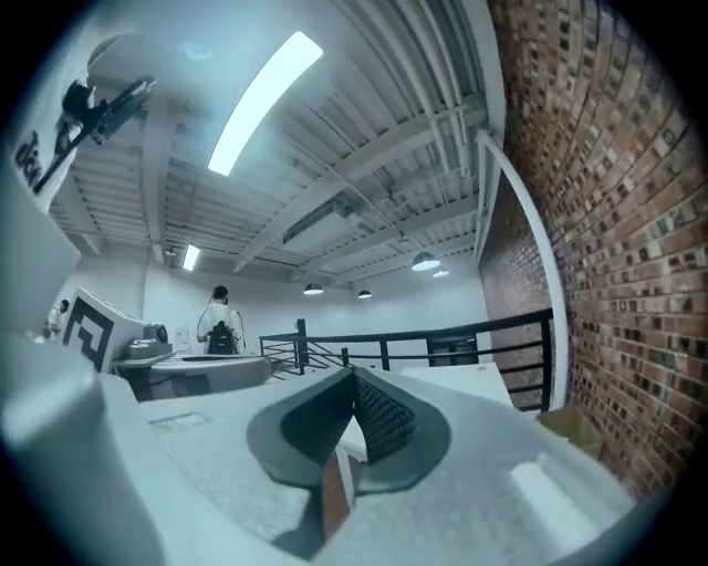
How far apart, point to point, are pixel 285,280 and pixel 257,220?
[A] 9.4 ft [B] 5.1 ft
A
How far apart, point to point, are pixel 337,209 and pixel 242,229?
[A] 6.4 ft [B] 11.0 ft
A
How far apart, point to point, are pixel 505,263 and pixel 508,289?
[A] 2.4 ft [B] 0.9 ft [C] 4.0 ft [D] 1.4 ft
D
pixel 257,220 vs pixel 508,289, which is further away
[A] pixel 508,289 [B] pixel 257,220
B
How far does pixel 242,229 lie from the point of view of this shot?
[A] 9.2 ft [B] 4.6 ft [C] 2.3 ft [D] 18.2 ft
A
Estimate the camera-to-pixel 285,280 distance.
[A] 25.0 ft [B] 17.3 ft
B
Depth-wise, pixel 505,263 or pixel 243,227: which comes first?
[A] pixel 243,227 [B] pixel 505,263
B
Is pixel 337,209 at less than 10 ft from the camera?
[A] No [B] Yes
B
